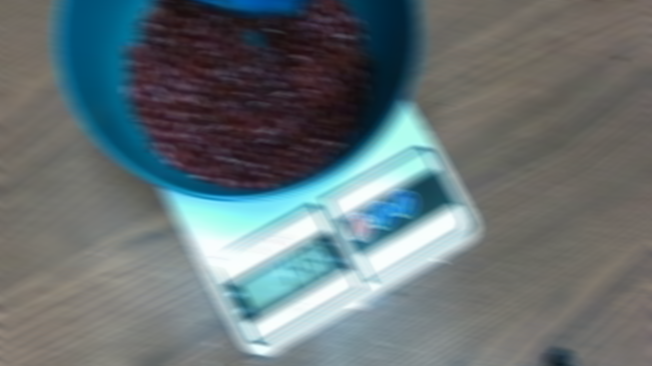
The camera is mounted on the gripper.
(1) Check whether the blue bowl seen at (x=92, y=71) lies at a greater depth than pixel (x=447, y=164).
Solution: nope
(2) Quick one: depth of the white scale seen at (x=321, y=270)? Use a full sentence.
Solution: In this image, the depth of the white scale seen at (x=321, y=270) is roughly 0.32 metres.
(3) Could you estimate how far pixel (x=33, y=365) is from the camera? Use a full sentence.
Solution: Relative to the camera, pixel (x=33, y=365) sits at a depth of 0.31 metres.
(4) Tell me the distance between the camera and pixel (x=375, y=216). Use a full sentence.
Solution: The depth of pixel (x=375, y=216) is 0.33 metres.
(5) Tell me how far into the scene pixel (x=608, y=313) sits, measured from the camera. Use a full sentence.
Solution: The camera is separated from pixel (x=608, y=313) by 0.35 metres.
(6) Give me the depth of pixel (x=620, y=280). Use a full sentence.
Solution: The photo places pixel (x=620, y=280) at a depth of 0.35 metres.
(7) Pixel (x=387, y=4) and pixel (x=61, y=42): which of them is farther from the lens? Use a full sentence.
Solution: Of pixel (x=387, y=4) and pixel (x=61, y=42), the one farther from the camera is pixel (x=387, y=4).
